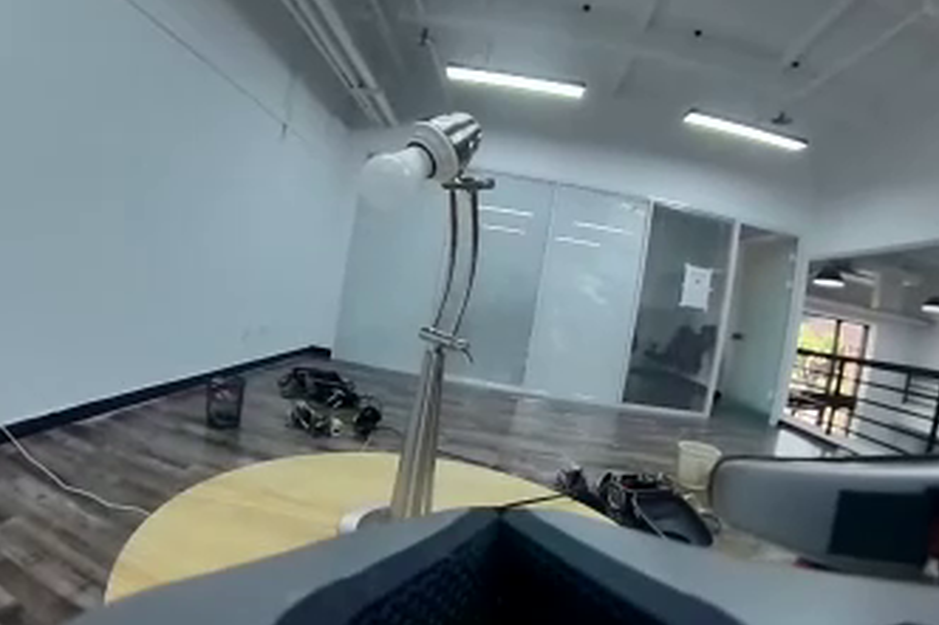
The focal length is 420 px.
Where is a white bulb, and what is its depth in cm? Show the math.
Position in the image: (388, 179)
Opposite edges: (366, 202), (420, 148)
Apparent span = √((420 − 366)² + (202 − 148)²) = 76 px
Actual span ≈ 6.6 cm
Depth = focal length × actual span ÷ apparent span = 420 × 6.6 ÷ 76 = 36.5 cm
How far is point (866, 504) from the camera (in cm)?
9.6
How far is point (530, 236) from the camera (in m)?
4.81
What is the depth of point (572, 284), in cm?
479.2
